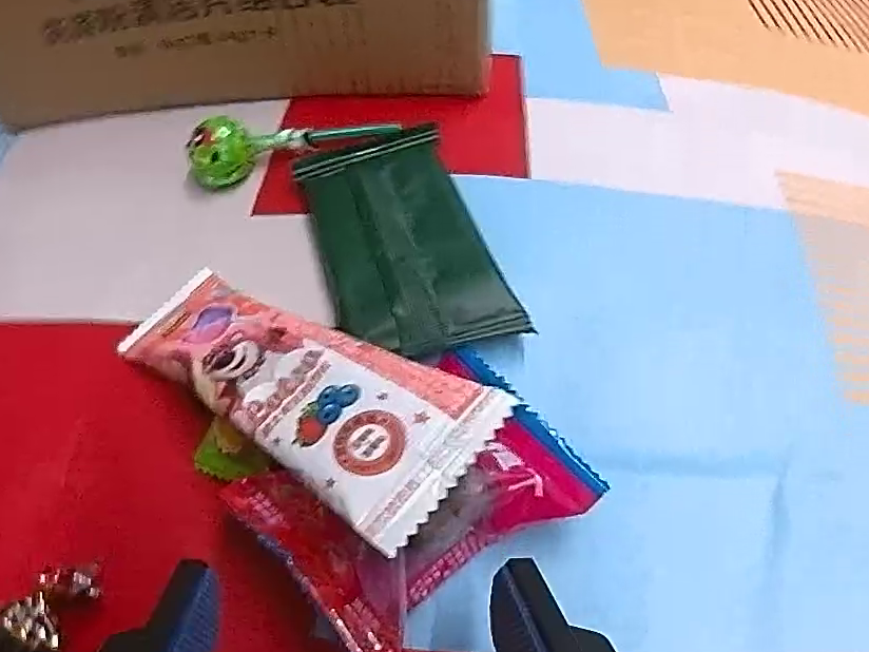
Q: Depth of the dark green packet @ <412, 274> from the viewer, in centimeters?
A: 18.6 centimeters
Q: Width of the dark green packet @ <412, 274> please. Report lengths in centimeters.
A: 4.8 centimeters
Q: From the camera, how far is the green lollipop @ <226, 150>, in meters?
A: 0.213 meters
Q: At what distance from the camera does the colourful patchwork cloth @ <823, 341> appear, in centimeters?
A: 16.8 centimeters
